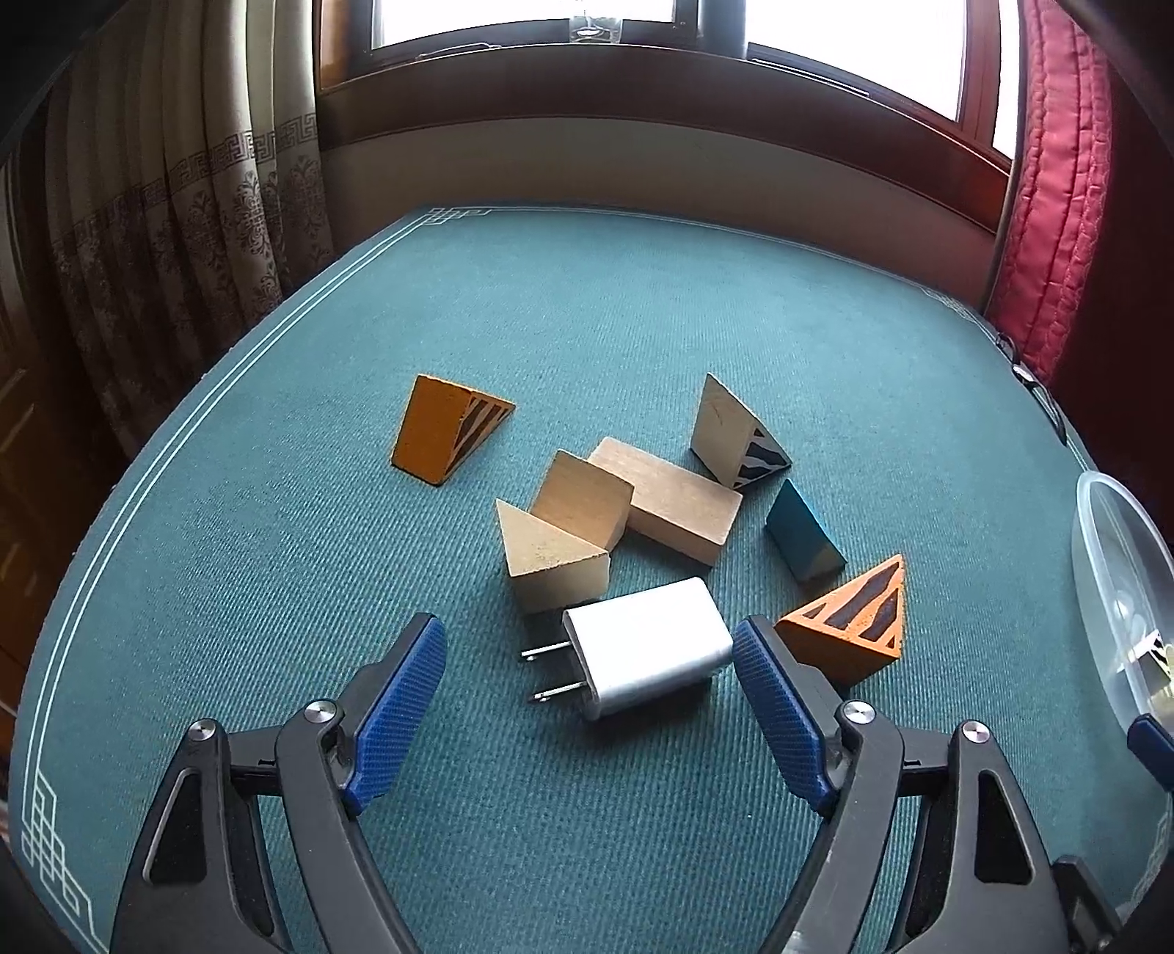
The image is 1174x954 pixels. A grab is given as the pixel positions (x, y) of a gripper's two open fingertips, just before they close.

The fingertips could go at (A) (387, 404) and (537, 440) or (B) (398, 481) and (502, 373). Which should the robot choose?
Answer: A

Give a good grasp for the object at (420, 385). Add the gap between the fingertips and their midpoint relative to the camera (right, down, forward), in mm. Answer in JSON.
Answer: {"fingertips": [[365, 427], [544, 426]], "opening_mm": 84, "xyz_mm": [-61, -31, 190]}

